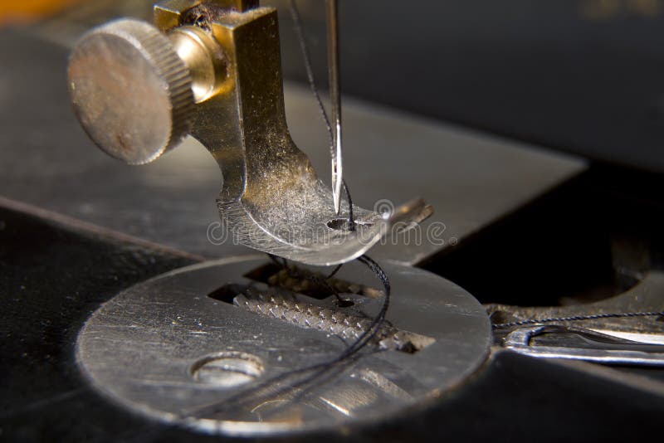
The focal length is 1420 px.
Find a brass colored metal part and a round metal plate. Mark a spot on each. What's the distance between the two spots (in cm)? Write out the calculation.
Brass colored metal part: at (131, 90), depth ≈ 12.8 cm
Round metal plate: at (249, 349), depth ≈ 13.3 cm
Offset in the image plane ≈ 2.6 cm
Depth offset = 13.3 − 12.8 = 0.5 cm
Straight-line distance = √(offset in the image plane² + depth offset²) = √(2.6² + 0.5²) = 2.6 cm
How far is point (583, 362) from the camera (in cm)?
13.3
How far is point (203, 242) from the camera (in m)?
0.166
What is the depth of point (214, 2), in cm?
13.5
